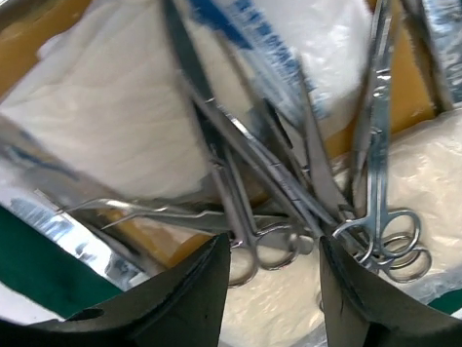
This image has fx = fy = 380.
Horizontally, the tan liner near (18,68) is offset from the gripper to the left.
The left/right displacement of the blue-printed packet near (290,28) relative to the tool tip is 0.2 inches to the right.
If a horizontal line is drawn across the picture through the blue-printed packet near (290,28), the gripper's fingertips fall below it.
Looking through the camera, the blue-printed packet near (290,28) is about 5.2 inches away.
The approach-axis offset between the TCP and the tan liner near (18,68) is 1.3 inches.
